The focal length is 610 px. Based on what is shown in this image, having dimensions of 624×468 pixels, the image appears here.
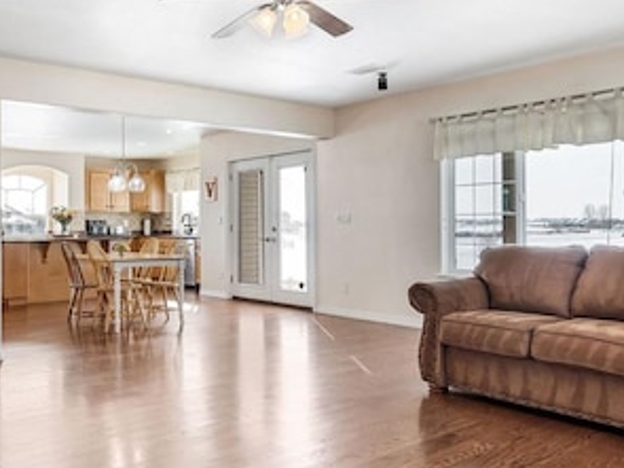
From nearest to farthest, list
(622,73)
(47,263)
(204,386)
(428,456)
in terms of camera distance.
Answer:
1. (428,456)
2. (204,386)
3. (622,73)
4. (47,263)

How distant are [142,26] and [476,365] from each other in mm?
3148

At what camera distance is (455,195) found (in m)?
6.30

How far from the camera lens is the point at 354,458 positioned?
2.79 m

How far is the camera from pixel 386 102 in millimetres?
6827

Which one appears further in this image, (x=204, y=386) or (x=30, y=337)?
(x=30, y=337)

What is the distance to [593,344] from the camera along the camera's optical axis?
10.7 ft

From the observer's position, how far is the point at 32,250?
27.4 ft

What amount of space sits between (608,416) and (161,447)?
2245mm

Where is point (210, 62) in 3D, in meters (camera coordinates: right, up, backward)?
(-0.88, 1.46, -5.14)

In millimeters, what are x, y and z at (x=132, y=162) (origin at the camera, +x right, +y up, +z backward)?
(-3522, 1400, -11602)

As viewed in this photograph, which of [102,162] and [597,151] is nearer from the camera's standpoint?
[597,151]

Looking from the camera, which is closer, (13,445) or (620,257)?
(13,445)

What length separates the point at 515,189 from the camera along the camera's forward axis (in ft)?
19.2

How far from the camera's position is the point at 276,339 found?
18.7ft

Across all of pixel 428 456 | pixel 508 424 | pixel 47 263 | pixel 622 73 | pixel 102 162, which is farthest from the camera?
pixel 102 162

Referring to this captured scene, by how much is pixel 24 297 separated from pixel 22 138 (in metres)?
2.47

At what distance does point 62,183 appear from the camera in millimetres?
10572

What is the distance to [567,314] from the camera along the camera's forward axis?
390cm

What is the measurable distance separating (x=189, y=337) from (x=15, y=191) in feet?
20.5

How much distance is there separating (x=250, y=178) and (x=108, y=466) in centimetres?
642

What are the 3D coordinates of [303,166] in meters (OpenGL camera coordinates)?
(-0.14, 0.89, -7.99)

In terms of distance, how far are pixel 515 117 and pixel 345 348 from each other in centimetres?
256
